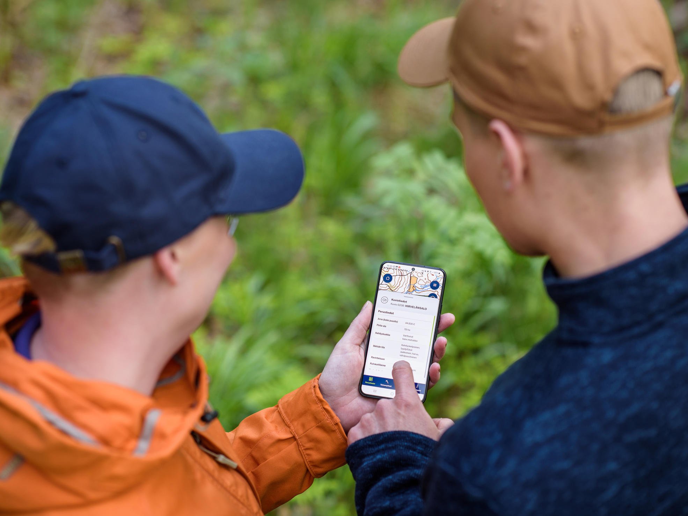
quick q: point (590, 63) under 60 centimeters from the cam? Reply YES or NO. NO
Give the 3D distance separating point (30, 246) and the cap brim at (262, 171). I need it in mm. 213 millimeters
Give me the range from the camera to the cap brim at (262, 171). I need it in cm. 80.7 centimeters
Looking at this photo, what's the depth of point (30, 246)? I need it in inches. 27.5 inches
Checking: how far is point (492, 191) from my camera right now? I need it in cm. 79.2 centimeters
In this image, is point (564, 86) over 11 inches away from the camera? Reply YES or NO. YES
